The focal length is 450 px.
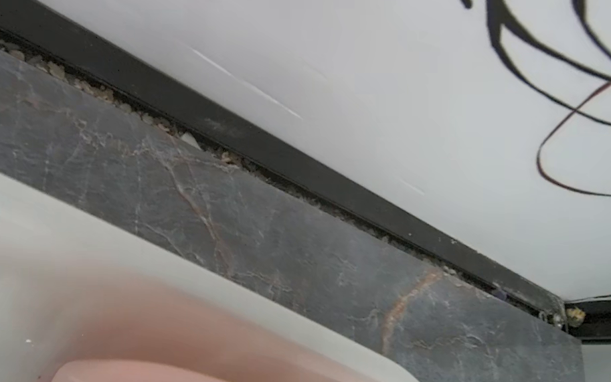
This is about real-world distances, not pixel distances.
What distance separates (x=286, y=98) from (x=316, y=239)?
7.3 centimetres

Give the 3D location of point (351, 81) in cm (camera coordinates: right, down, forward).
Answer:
(2.0, -5.0, 23.8)

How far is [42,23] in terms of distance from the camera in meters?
0.190

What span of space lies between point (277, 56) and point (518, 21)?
101 millimetres

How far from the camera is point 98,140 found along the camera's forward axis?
0.572ft

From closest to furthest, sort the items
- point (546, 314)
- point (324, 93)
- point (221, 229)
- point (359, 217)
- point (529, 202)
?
point (221, 229) < point (324, 93) < point (359, 217) < point (529, 202) < point (546, 314)

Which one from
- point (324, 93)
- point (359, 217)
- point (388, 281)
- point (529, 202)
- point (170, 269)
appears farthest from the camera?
point (529, 202)

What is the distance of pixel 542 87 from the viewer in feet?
0.796

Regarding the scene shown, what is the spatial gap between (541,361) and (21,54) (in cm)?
38.9

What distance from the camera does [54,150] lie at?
6.33 inches

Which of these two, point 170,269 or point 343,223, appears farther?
point 343,223

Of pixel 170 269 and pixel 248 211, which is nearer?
pixel 170 269

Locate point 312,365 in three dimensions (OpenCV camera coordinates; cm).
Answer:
(0.1, 4.9, 13.6)

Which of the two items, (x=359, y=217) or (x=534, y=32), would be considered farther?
(x=359, y=217)

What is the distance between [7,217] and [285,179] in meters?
0.185

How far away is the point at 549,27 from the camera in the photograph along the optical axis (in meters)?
0.214

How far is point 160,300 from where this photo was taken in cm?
11.1

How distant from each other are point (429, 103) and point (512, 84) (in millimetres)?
36

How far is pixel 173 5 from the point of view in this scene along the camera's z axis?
199 mm

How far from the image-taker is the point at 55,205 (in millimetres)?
91

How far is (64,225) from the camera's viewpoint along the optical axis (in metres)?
0.092

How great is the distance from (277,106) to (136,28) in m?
0.083

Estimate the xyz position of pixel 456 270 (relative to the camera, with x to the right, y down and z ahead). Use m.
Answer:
(0.104, 0.055, 0.354)
